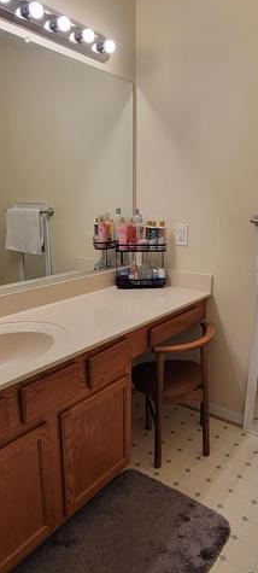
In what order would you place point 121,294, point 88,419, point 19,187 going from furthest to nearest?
point 121,294, point 19,187, point 88,419

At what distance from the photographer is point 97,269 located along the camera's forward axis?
2.14 m

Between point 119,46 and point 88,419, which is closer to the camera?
point 88,419

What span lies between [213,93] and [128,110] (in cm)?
53

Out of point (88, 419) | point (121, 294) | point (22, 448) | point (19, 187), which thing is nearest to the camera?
point (22, 448)

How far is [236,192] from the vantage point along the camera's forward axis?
1893 mm

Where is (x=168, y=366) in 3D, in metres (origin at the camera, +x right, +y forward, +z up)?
(0.22, 2.07, -0.45)

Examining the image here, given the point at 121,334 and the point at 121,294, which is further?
the point at 121,294

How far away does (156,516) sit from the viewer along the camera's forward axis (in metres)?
1.52

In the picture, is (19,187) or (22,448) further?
(19,187)

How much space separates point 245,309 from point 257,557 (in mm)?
1107

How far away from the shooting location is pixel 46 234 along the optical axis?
184cm

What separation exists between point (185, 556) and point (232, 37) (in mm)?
2246

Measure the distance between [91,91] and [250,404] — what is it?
6.25ft

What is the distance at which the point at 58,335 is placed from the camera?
143 cm

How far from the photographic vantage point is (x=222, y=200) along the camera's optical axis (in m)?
1.95

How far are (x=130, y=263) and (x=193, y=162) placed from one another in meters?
0.68

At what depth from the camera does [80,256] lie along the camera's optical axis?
2.06 metres

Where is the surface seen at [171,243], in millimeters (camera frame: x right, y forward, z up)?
(257, 2201, 255)

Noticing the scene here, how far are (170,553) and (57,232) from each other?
4.82 feet

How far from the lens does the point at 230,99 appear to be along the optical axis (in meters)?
1.83

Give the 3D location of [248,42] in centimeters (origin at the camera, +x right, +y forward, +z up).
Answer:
(56, 174, 114)

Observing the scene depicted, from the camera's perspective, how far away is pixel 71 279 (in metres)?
1.95
